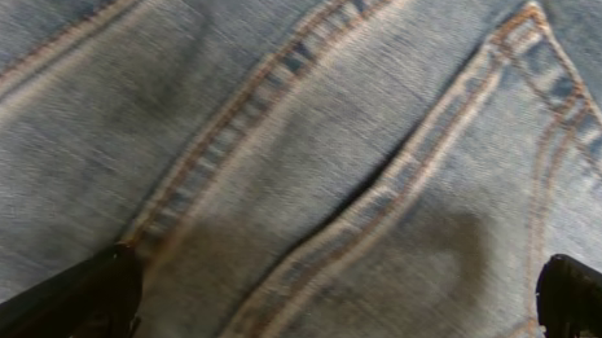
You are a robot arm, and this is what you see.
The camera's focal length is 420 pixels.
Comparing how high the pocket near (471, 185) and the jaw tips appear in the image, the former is higher.
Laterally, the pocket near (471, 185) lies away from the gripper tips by 1.8 in to the right.
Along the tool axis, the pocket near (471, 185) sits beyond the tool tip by 1.9 in.
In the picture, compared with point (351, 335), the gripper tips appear higher.
